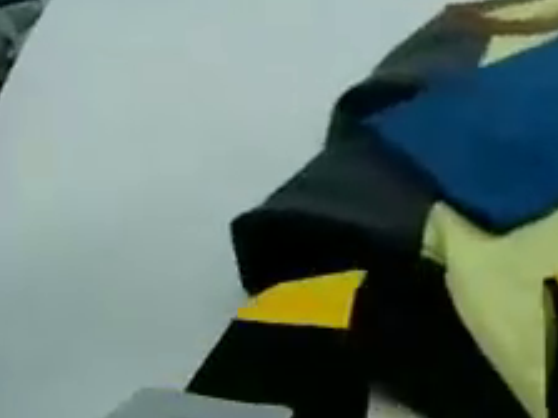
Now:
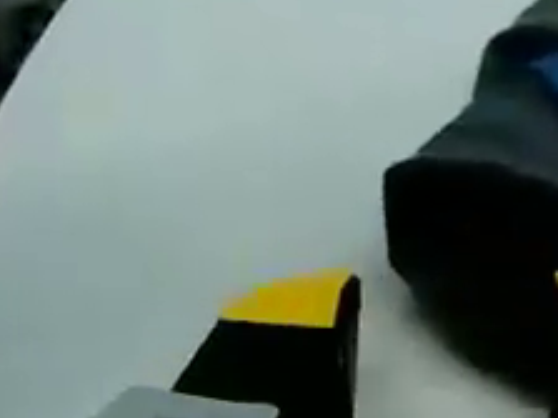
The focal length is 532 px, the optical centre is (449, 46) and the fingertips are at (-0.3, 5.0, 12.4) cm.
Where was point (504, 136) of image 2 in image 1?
[332, 186]
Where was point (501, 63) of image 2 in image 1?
[347, 120]
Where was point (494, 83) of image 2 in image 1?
[340, 138]
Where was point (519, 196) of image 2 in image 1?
[338, 237]
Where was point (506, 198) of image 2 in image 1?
[329, 240]
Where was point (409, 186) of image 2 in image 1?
[249, 234]
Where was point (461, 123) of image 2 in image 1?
[303, 176]
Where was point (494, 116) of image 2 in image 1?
[329, 168]
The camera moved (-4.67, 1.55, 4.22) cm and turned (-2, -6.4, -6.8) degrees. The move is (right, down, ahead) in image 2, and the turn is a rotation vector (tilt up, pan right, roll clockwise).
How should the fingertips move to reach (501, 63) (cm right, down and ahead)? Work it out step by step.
Same point in image 1: (347, 120)
Lens distortion: small
With the camera's turn undone = (347, 120) rotated by (2, 6.4, 6.8) degrees = (401, 91)
Disparity in x = 401 - 501 = -100 px
Pixels from centre = 401 - 449 = -48 px
Depth = (focal length × move right - pixels from centre × move ahead) / disparity = (532 × (-4.67) - (-48) × 4.22) / (-100) = (-2484.44 - (-202.56)) / (-100) = -2281.88 / (-100) = 22.8 cm
Right of the camera = (x - centre x) × depth / focal length = (501 - 449) × 22.8 / 532 = 2.2 cm
Down from the camera = (y - centre y) × depth / focal length = (63 - 46) × 22.8 / 532 = 0.7 cm
From the fingertips = (right, down, depth) - fingertips = (2.2, 0.7, 22.8) - (-0.3, 5.0, 12.4) = (2.5, -4.3, 10.4) cm
Between the fingers? no
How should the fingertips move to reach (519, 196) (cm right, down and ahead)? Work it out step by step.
Same point in image 1: (338, 237)
Lens distortion: too large to triangulate
Depth ≈ 13.6 cm
Right of the camera ≈ 1.8 cm
Down from the camera ≈ 4.0 cm
From the fingertips = (right, down, depth) - fingertips = (1.8, 4.0, 13.6) - (-0.3, 5.0, 12.4) = (2.1, -1.0, 1.2) cm
Between the fingers? maybe
